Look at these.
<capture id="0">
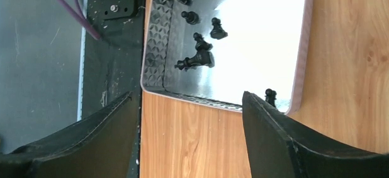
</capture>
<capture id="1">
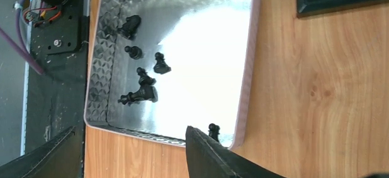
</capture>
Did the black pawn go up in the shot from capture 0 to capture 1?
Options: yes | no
no
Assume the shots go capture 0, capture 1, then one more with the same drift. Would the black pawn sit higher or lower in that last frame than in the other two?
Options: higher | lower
lower
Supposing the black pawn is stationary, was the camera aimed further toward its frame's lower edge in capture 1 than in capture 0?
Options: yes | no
no
